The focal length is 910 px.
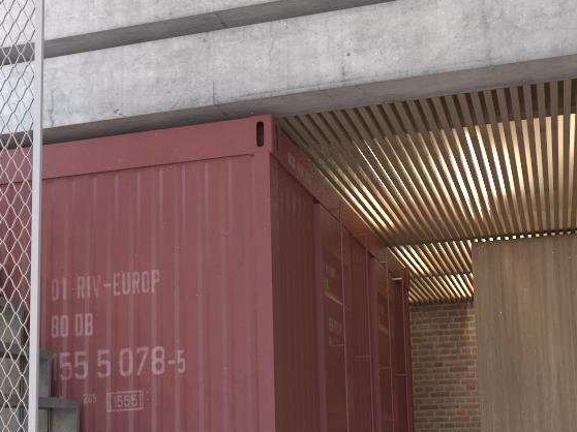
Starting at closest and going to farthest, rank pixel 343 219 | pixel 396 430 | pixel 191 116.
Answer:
1. pixel 191 116
2. pixel 343 219
3. pixel 396 430

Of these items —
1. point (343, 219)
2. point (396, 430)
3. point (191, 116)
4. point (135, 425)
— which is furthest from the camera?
point (396, 430)

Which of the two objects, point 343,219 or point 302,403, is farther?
point 343,219

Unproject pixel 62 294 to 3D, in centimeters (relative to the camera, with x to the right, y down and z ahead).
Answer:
(-134, 46, 536)

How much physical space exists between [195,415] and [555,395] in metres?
4.24

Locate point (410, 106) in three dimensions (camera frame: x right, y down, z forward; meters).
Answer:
(0.70, -0.62, 5.34)

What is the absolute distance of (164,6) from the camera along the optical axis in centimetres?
547

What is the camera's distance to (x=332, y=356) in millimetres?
6083

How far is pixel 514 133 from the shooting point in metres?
6.54

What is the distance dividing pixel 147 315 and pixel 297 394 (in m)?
1.00

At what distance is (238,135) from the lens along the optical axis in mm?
5246

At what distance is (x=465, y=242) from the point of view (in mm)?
8792

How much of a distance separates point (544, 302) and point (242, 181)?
13.5 feet

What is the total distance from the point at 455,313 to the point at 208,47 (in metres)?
7.91

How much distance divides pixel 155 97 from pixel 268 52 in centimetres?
71

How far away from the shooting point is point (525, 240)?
8.42m

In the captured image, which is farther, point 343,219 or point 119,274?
point 343,219

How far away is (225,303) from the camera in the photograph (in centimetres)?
505

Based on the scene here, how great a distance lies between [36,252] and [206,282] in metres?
1.19

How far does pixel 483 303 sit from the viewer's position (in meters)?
8.37

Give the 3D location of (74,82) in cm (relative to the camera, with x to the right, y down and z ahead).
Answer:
(-128, -79, 553)

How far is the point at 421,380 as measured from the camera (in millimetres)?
12286
